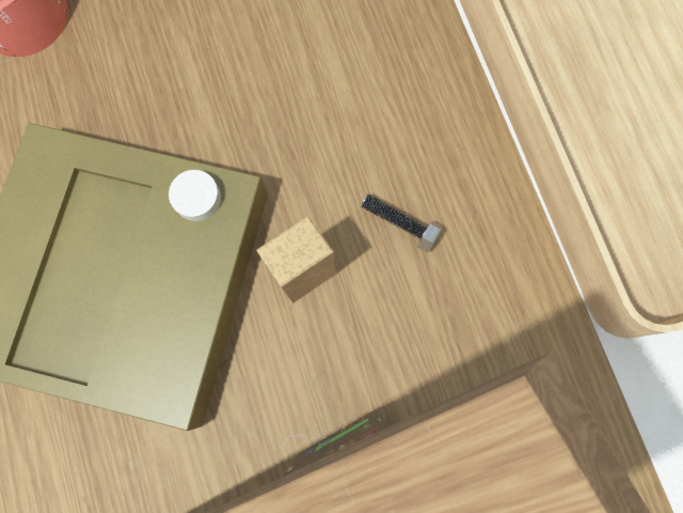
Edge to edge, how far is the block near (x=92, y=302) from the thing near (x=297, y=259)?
Roughly 1.2 cm.
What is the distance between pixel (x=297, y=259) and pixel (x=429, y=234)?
Roughly 7.0 cm.
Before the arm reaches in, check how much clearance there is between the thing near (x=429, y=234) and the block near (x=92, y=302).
Roughly 4.5 cm.
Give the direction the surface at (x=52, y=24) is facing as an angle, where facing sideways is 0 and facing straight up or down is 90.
Roughly 6 deg.
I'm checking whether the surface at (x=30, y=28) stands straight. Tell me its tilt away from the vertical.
Roughly 4 deg.
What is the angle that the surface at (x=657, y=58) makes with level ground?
Roughly 0 deg.
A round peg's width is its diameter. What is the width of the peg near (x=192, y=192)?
Roughly 2.0 cm.
